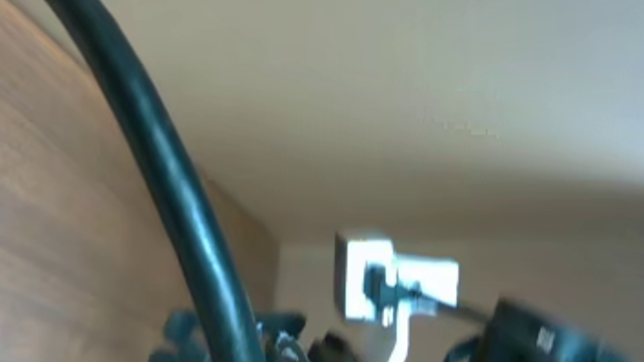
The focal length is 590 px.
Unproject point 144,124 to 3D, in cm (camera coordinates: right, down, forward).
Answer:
(-2.1, -0.7, 6.8)

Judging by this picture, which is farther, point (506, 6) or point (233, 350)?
point (506, 6)

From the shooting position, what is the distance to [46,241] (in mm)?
588

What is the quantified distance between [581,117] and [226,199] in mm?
523

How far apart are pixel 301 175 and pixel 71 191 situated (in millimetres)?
349

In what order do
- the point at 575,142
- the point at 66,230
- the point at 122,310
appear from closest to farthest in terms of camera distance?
the point at 66,230
the point at 122,310
the point at 575,142

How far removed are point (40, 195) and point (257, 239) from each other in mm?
494

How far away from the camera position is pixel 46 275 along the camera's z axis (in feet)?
1.91

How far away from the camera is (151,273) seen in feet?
2.46

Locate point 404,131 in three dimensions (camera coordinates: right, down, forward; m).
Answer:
(0.101, -0.062, 0.750)

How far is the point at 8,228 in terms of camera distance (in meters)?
0.54

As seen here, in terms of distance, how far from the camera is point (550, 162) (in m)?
0.80

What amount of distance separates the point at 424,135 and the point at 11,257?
0.49 meters

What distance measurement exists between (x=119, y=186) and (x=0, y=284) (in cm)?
20.0

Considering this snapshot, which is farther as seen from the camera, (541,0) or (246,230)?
(246,230)

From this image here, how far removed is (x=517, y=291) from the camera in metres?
0.97

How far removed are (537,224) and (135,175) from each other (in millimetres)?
630

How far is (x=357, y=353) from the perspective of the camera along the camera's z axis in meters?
0.31

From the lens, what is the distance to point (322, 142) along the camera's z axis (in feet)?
2.58

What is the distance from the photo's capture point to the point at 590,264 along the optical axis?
95.2cm

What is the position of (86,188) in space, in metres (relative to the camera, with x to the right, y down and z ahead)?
(-0.268, 0.008, 0.648)

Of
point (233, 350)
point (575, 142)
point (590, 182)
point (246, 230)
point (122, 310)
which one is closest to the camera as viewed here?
point (233, 350)

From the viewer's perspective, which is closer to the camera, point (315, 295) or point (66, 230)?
point (66, 230)
